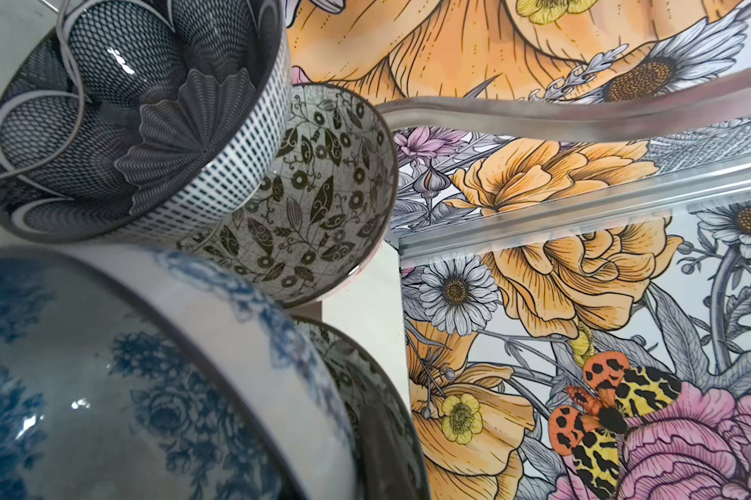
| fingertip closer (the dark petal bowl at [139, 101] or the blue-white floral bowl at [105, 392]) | blue-white floral bowl |
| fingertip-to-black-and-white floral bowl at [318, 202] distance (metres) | 0.143 |
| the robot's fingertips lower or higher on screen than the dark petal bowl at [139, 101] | lower |
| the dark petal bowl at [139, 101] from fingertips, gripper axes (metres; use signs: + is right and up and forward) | -0.091, 0.058, 0.109 |
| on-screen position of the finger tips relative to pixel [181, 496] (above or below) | above |
